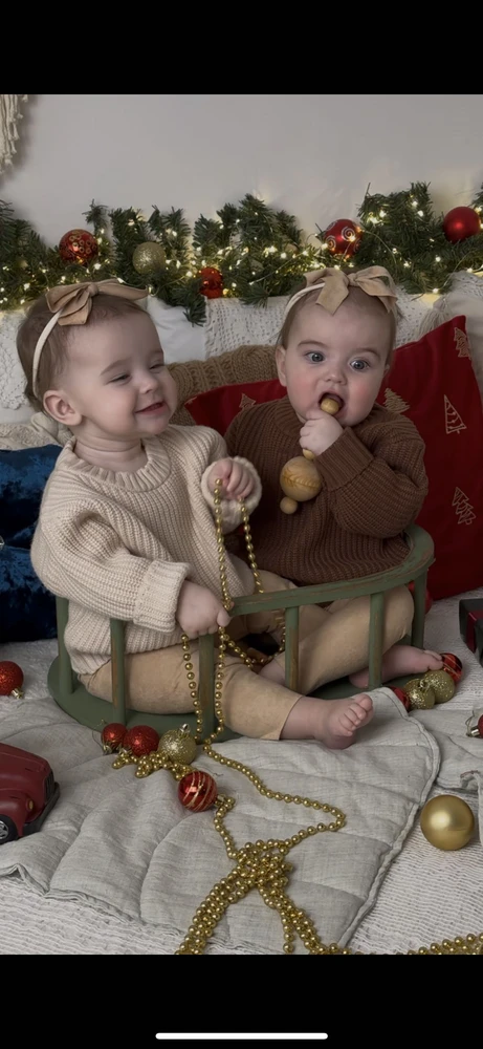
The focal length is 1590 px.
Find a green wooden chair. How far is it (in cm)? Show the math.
Position in the image: (246, 606)
Edges: (61, 704), (425, 587)
Size in pixels = sqrt((425 - 61)^2 + (704 - 587)^2) = 382 px
Actual size ≈ 41.6 cm
Distance = focal length * actual size / size in pixels = 1590 * 41.6 / 382 = 173.2 cm
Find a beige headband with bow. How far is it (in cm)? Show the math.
Position in the image: (77, 308)
Edges: (31, 363), (116, 280)
Size in pixels = sqrt((116 - 31)^2 + (363 - 280)^2) = 119 px
Actual size ≈ 12.4 cm
Distance = focal length * actual size / size in pixels = 1590 * 12.4 / 119 = 165.7 cm
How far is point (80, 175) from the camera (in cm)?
225.1
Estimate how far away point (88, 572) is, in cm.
165.5
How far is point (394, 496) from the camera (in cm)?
177.6
